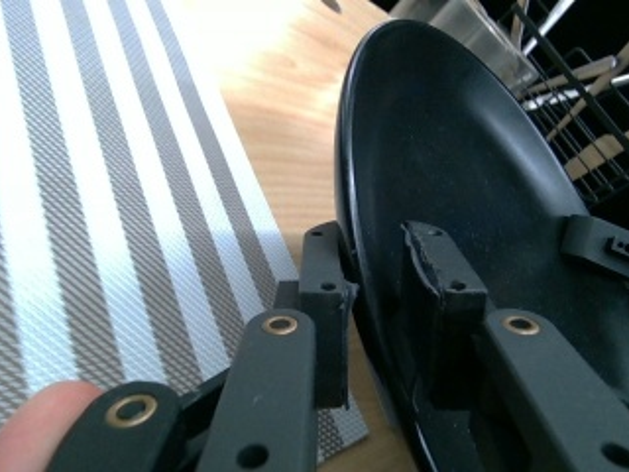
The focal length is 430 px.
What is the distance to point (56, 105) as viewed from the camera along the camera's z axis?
161mm

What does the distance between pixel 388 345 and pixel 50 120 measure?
14.3 cm

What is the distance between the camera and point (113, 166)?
0.529 ft

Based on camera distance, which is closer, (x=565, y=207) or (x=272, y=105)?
(x=565, y=207)

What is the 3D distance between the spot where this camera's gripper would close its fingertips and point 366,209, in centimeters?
3.2

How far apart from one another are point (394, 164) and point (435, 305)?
0.104 m

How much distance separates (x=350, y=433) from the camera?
0.161 metres

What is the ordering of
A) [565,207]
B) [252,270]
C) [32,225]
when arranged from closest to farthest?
[32,225], [252,270], [565,207]

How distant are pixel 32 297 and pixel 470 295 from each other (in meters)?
0.114

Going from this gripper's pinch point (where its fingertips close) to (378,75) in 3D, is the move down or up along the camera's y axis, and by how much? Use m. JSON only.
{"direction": "up", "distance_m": 0.075}

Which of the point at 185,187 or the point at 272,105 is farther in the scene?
the point at 272,105

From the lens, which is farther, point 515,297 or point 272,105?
point 272,105

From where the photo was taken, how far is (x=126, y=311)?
13.4 centimetres

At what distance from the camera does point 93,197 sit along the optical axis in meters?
0.149

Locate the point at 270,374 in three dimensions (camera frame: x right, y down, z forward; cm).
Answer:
(-0.6, 2.0, 6.0)

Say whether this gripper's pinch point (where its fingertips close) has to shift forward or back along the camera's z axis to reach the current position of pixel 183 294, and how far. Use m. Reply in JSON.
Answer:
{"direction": "forward", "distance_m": 0.037}

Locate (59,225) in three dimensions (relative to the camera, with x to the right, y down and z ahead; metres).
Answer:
(-0.079, -0.003, 0.136)

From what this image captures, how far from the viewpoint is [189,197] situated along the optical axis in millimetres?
177

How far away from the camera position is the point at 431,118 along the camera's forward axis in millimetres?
199

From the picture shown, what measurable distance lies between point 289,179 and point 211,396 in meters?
0.170

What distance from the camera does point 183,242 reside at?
16.2cm

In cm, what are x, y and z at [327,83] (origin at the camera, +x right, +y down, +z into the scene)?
(1.0, -12.0, 33.6)

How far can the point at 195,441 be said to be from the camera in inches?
2.46

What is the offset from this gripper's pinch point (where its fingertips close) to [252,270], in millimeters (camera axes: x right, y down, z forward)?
(-40, 7, 63)

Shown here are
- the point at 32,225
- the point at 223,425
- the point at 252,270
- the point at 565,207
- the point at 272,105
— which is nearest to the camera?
the point at 223,425

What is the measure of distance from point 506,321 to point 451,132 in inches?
5.97

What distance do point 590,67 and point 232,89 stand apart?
32.4 centimetres
